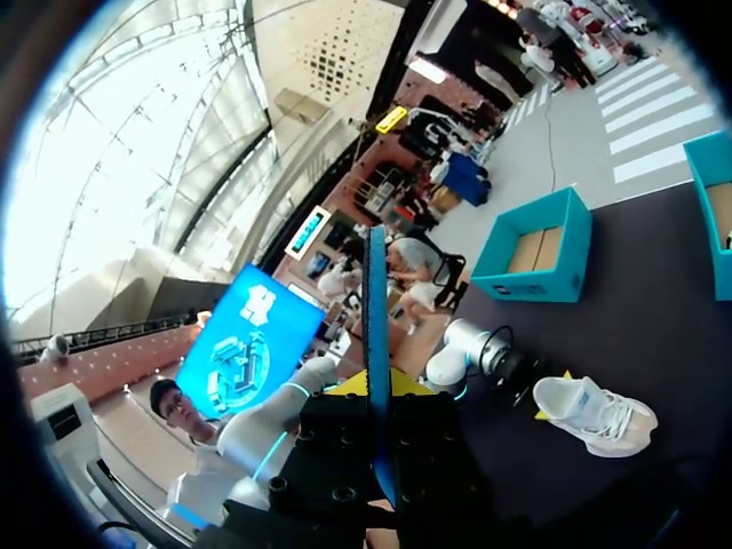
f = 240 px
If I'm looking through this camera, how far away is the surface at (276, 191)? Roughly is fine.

Approximately 577 cm.

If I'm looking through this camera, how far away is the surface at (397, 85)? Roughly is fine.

Approximately 495 cm.

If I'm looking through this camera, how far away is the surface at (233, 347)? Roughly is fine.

Approximately 124 cm.

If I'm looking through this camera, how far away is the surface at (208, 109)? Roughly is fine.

Approximately 300 cm.

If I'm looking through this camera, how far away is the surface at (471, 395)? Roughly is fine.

Approximately 64 cm.

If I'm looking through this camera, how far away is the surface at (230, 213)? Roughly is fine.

Approximately 527 cm.

